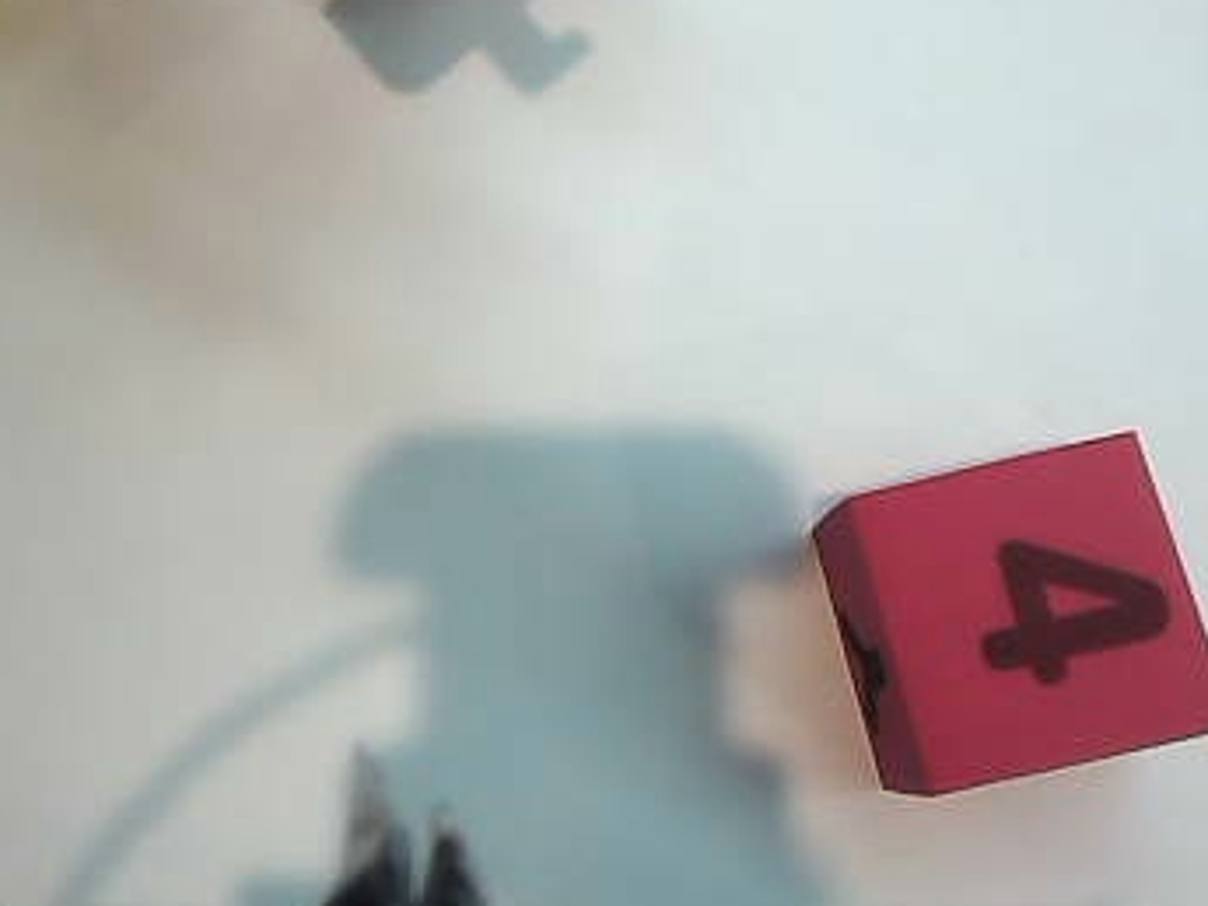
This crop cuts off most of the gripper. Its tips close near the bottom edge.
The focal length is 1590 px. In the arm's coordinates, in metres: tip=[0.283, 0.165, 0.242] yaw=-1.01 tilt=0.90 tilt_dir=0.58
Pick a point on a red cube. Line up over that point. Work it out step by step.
Red cube: at (1020, 634)
Where the gripper would land: (544, 841)
Error right in the image ≈ 0.079 m
Error up in the image ≈ 0.034 m
Image right, in the arm's axes = (cos(yaw), sin(yaw)) = (cos(-1.01), sin(-1.01)) = (0.532, -0.847)
Image up, in the arm's axes = (-sin(yaw), cos(yaw)) = (0.847, 0.532)
Move = error right · image right + error up · image up = 0.079 · (0.532, -0.847) + 0.034 · (0.847, 0.532) = (0.071, -0.049) m
New position = tip + move = (0.283, 0.165) + (0.071, -0.049) = (0.354, 0.116) m
Length of the move = √(0.071² + (-0.049)²) = 0.086 m
Lined up to begin with (within 0.02 m)? 0.086 ≥ 0.02, so no
